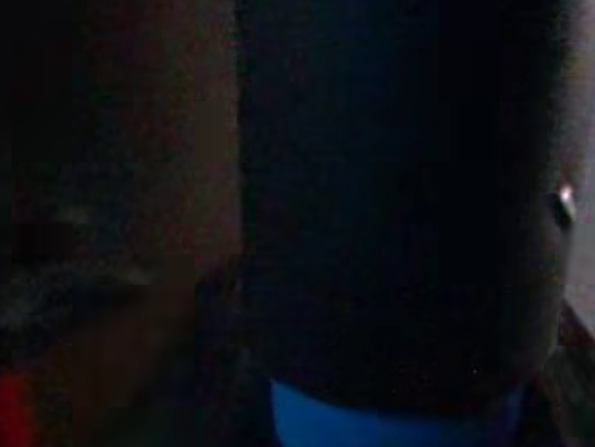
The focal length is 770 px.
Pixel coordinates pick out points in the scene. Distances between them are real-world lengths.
Operator: Please estimate how far the point at x=489, y=442 lies from the point at x=452, y=337.
Robot: 0.010m.
Operator: distance camera the point at x=489, y=442
Robot: 0.060m.
Operator: I want to know how far the point at x=475, y=319 is from the camera.
Robot: 0.057m.
Operator: What is the Euclidean distance between the point at x=239, y=404 and the point at x=475, y=319?
Robot: 0.020m.
Operator: The point at x=426, y=298 is how far from the camera?
Robot: 0.056m.
Operator: How far does the point at x=565, y=442 sit from the point at x=468, y=361?
Robot: 0.012m.
